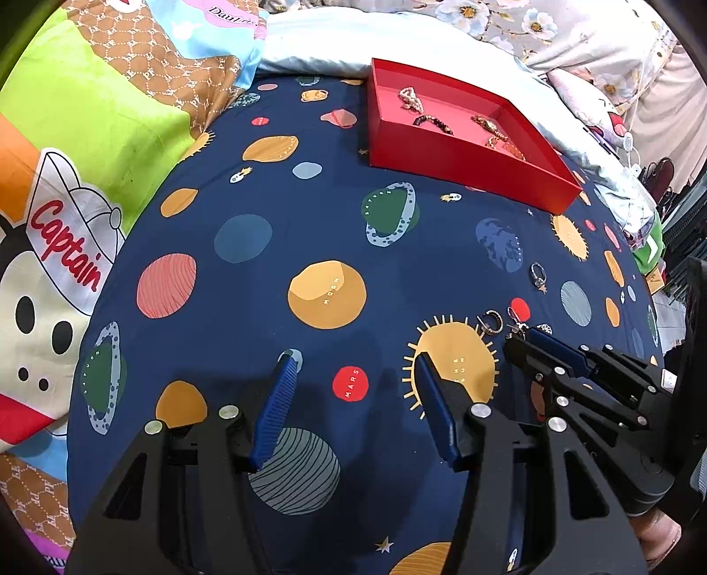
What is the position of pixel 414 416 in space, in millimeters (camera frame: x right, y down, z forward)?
(34, 72, 136)

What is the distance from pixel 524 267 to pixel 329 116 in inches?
10.13

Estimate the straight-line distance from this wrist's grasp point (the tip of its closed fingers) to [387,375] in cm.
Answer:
2.8

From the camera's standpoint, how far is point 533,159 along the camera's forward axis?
28.9 cm

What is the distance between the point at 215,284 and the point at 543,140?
413 mm

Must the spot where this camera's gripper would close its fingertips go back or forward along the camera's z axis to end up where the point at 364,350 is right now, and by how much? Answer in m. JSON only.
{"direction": "forward", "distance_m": 0.020}

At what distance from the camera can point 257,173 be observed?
0.672ft

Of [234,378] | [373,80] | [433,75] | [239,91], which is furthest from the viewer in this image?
[433,75]

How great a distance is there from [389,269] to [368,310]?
0.110ft

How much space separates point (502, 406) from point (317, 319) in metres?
0.131

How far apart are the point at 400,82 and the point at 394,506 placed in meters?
0.485

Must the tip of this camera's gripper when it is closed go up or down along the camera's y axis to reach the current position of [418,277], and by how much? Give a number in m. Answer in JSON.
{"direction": "up", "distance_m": 0.042}

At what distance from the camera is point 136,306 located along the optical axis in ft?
0.447

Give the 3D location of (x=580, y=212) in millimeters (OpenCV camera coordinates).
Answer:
(330, -109, 281)

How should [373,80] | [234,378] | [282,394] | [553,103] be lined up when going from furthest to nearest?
[553,103] → [373,80] → [234,378] → [282,394]

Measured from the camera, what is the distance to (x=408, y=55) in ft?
1.219

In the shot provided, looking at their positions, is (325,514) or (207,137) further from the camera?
(207,137)

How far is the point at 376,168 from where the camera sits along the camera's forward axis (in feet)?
0.740

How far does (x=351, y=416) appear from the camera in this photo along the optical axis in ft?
0.433

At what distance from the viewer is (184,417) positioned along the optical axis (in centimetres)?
11.4

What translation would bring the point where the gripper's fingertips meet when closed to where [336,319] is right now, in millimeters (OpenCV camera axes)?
(-10, -16, 25)

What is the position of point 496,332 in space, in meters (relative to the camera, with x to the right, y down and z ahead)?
(0.099, 0.031, 0.169)

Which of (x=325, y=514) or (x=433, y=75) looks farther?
(x=433, y=75)

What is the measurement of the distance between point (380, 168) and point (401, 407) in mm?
194

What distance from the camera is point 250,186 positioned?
0.196 metres

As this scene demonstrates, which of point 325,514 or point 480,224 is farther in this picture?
point 480,224

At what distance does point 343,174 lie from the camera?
21.6 cm
